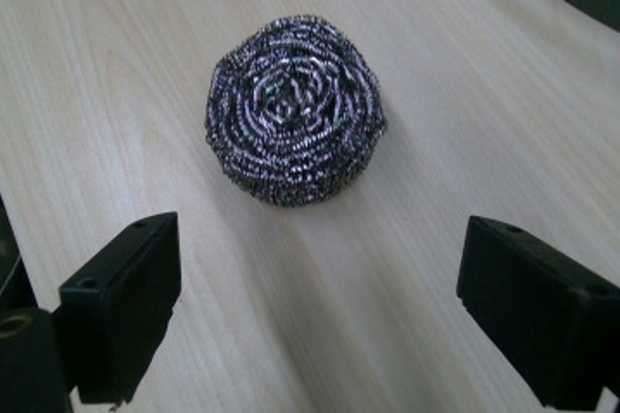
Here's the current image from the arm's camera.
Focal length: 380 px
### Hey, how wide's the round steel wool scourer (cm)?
~5.3 cm

